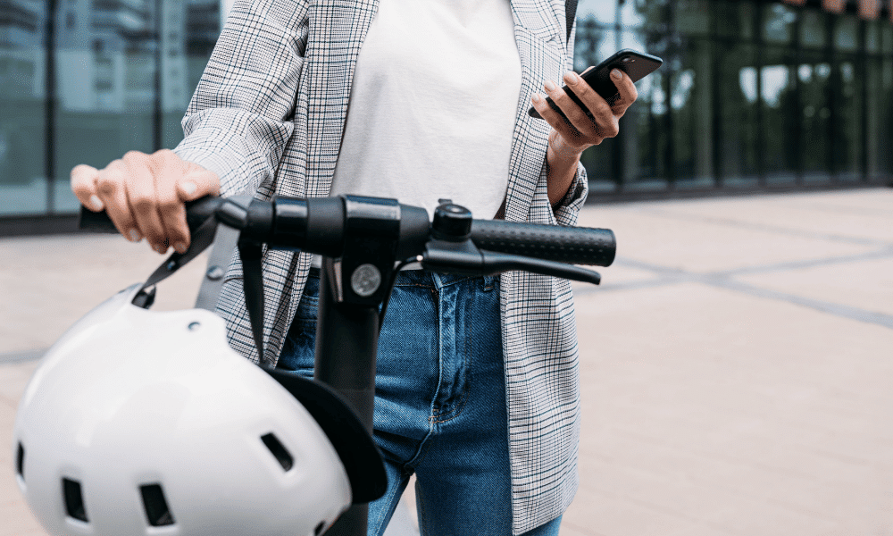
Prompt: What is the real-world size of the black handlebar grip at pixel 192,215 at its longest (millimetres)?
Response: around 122 millimetres

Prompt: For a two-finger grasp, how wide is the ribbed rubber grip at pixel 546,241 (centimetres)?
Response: around 2.8 centimetres

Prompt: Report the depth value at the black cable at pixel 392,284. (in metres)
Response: around 1.182 metres

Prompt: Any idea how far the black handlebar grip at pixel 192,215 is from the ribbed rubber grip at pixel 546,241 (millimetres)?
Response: around 307 millimetres

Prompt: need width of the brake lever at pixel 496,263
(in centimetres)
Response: around 1.7 centimetres

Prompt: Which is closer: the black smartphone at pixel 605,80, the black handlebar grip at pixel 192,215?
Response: the black handlebar grip

